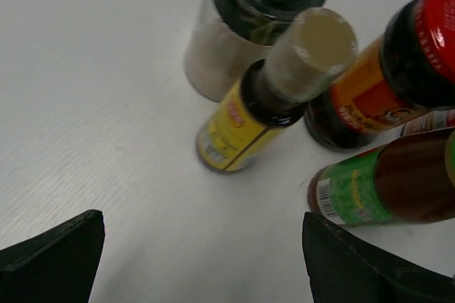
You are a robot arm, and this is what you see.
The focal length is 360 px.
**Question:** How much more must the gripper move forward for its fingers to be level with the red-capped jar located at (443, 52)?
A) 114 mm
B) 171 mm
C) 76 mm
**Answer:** C)

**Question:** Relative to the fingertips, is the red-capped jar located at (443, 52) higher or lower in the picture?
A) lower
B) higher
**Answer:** B)

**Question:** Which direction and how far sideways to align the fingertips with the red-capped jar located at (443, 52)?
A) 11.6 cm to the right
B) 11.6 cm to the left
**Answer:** A)

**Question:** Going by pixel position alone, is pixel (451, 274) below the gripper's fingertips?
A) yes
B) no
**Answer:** A)

